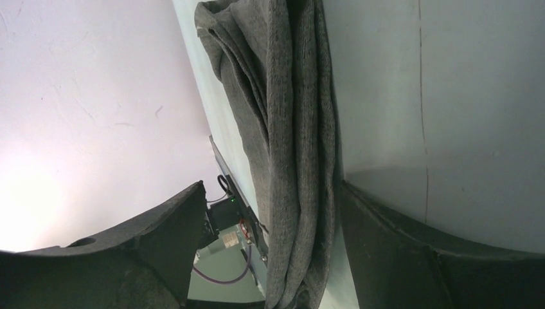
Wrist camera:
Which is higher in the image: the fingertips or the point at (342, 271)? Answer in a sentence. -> The fingertips are higher in the image.
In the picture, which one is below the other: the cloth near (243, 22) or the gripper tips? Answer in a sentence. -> In the picture, the gripper tips are below the cloth near (243, 22).
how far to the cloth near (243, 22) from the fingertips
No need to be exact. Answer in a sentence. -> From the fingertips, the distance to the cloth comes to 4 inches.
